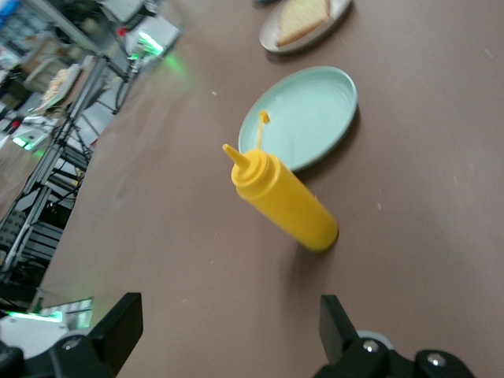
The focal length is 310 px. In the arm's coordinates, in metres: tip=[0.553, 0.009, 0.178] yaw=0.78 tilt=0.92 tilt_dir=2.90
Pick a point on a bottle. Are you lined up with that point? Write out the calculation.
Bottle: pixel (264, 183)
Going straight down, the gripper lands at: (351, 344)
Error right in the image ≈ -0.002 m
Error up in the image ≈ 0.106 m
Image right, in the arm's axes = (cos(yaw), sin(yaw)) = (cos(0.78), sin(0.78)) = (0.711, 0.703)
Image up, in the arm's axes = (-sin(yaw), cos(yaw)) = (-0.703, 0.711)
Move = error right × image right + error up × image up = -0.002 × (0.711, 0.703) + 0.106 × (-0.703, 0.711) = (-0.076, 0.074) m
Goal = tip + move = (0.553, 0.009) + (-0.076, 0.074) = (0.477, 0.083) m
Length of the move = √((-0.076)² + 0.074²) = 0.106 m
Lined up (within 0.02 m)? 0.106 ≥ 0.02, so no
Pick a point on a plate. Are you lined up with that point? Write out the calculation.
Plate: pixel (310, 105)
Going straight down, the gripper lands at: (351, 344)
Error right in the image ≈ 0.005 m (measured in the arm's xy plane; from this camera angle, the point appears left of the landing spot)
Error up in the image ≈ 0.339 m
Image right, in the arm's axes = (cos(yaw), sin(yaw)) = (cos(0.78), sin(0.78)) = (0.711, 0.703)
Image up, in the arm's axes = (-sin(yaw), cos(yaw)) = (-0.703, 0.711)
Move = error right × image right + error up × image up = 0.005 × (0.711, 0.703) + 0.339 × (-0.703, 0.711) = (-0.235, 0.245) m
Goal = tip + move = (0.553, 0.009) + (-0.235, 0.245) = (0.318, 0.254) m
Length of the move = √((-0.235)² + 0.245²) = 0.339 m
Lined up (within 0.02 m)? 0.339 ≥ 0.02, so no
